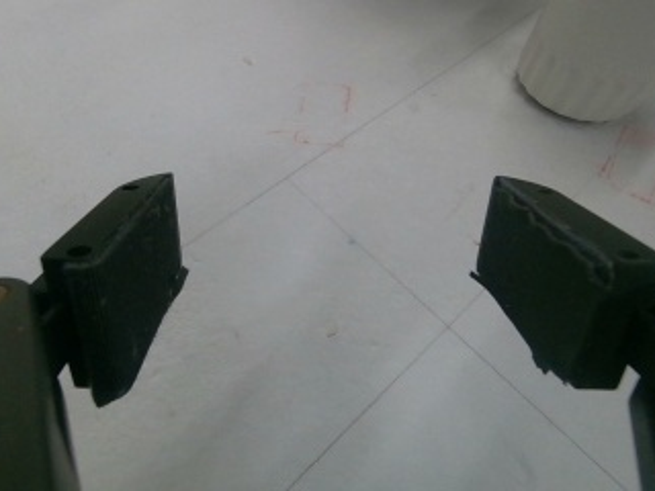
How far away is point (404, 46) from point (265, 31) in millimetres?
78

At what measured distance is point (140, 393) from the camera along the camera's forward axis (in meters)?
0.141

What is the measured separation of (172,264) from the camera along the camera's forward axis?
0.331ft

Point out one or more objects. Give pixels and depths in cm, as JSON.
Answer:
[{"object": "cup", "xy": [606, 58], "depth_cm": 19.3}]

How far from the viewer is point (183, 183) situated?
0.187 meters

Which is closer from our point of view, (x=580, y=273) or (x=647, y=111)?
(x=580, y=273)

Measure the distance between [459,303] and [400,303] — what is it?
0.075ft

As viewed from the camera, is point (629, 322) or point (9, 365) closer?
point (9, 365)

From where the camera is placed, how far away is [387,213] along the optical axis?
18.9 centimetres

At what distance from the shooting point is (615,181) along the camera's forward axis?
0.210m

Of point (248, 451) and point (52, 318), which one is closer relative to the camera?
point (52, 318)

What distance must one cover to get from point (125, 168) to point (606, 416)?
20.5 cm

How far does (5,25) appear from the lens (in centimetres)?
23.0

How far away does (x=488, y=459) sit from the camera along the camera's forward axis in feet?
0.467

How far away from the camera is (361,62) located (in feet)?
0.780

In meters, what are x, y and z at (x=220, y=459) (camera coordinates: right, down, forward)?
(-0.033, 0.066, 0.133)

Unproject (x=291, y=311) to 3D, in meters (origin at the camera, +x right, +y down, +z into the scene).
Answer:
(-0.013, 0.024, 0.161)

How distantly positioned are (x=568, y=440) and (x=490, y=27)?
22.3 centimetres
